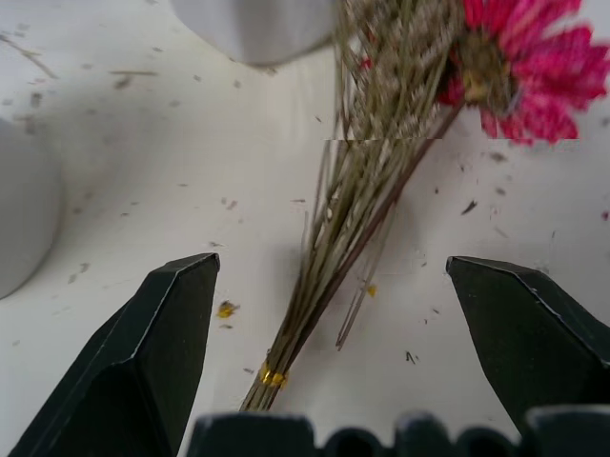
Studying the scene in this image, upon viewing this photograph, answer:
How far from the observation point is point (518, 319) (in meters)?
0.075

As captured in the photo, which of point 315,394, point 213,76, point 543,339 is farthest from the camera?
point 213,76

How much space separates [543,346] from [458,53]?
3.93 inches

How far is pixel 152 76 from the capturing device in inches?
6.90

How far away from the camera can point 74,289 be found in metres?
0.144

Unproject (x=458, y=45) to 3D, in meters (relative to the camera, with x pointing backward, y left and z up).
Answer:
(-0.124, -0.053, 0.061)

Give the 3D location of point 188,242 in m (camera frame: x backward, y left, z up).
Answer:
(-0.145, 0.043, -0.005)

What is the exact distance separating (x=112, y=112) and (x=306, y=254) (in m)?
0.114

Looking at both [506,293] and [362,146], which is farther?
[362,146]

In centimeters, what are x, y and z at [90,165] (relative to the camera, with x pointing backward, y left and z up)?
(-16.2, 9.1, 2.7)

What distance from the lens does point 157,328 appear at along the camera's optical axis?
0.065 m

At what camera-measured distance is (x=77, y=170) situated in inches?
6.34

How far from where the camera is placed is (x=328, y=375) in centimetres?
12.3

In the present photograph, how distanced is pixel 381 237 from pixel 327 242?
0.090 ft

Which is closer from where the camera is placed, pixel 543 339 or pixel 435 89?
pixel 543 339

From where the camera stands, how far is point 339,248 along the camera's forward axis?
0.389 ft

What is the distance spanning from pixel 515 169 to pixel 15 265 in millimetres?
194

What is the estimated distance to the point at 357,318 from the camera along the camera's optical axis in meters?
0.129

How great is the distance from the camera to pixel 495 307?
0.083 meters

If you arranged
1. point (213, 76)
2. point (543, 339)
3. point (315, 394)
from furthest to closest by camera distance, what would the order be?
point (213, 76)
point (315, 394)
point (543, 339)

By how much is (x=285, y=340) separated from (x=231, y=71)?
0.410ft

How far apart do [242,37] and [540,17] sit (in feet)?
0.352
